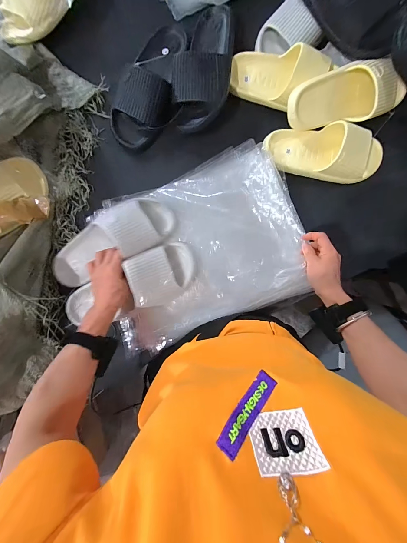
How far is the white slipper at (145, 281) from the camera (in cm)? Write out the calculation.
Edges: (67, 315), (194, 261)
True span across the line of sight ≈ 26.8 cm
Apparent span = √((194 − 67)² + (315 − 261)²) = 138 px
Focal length ≈ 240 px
Depth = focal length × true span ÷ apparent span = 240 × 26.8 ÷ 138 = 46.6 cm
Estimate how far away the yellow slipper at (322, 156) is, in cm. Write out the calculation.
Edges: (263, 148), (383, 148)
True span across the line of sight ≈ 24.6 cm
Apparent span = 383 − 263 = 120 px
Depth = focal length × true span ÷ apparent span = 240 × 24.6 ÷ 120 = 49.2 cm
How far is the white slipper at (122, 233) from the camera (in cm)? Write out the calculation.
Edges: (53, 273), (171, 210)
True span across the line of sight ≈ 26.1 cm
Apparent span = √((171 − 53)² + (273 − 210)²) = 134 px
Depth = focal length × true span ÷ apparent span = 240 × 26.1 ÷ 134 = 46.7 cm
